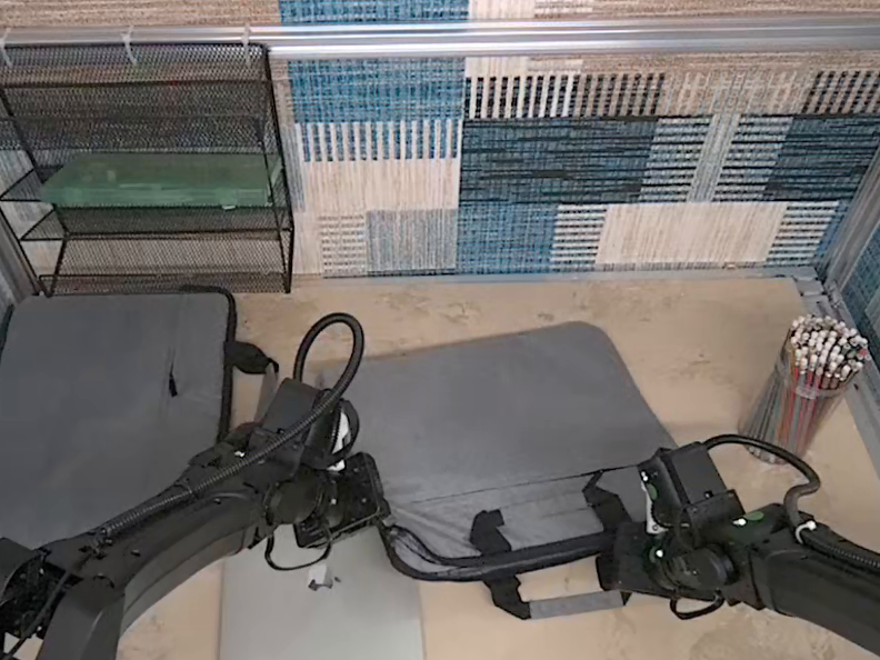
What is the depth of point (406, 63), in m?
1.009
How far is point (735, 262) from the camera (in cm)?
127.4
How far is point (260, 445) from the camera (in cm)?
73.5
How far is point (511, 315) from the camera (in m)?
1.190
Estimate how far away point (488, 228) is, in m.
1.209
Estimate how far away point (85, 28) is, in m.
0.949
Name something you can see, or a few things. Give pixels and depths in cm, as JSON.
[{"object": "black wire mesh shelf", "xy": [118, 171], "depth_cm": 99.7}, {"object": "green mat on shelf", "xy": [80, 178], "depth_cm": 100.7}]
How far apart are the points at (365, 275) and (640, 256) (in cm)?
41.2
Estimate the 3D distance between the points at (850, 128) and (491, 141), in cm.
46.5
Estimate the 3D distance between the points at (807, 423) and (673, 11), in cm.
49.8
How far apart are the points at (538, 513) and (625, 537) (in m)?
0.123
